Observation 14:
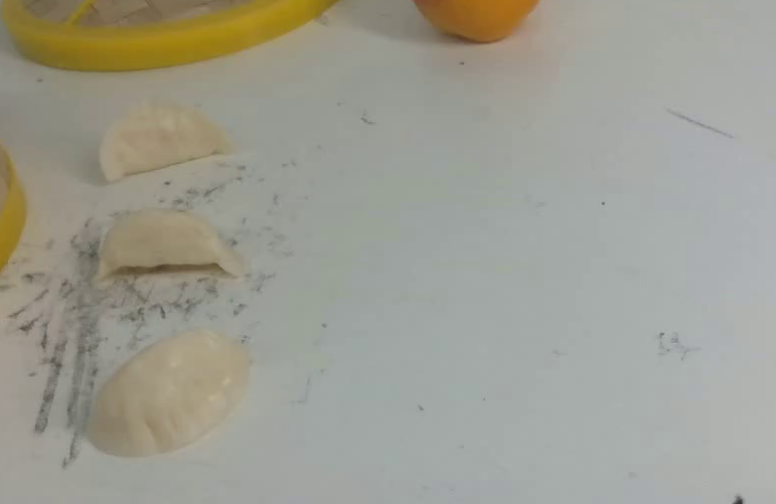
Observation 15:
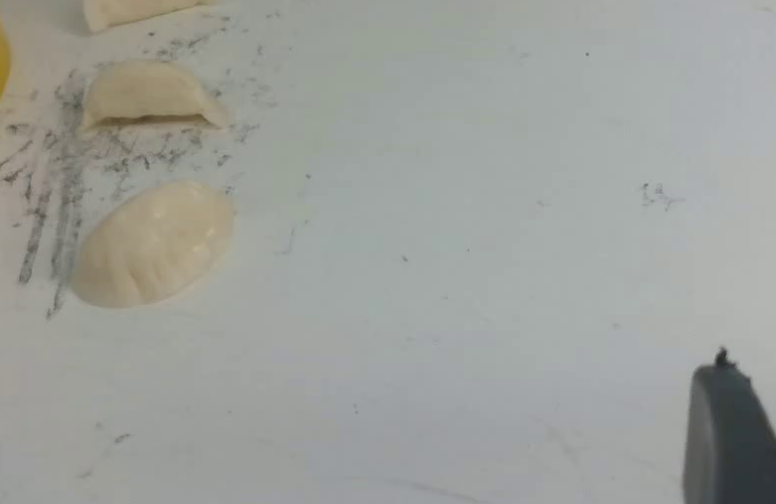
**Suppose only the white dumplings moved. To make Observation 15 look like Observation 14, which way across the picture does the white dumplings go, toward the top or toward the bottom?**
toward the bottom

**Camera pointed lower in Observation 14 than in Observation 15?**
no

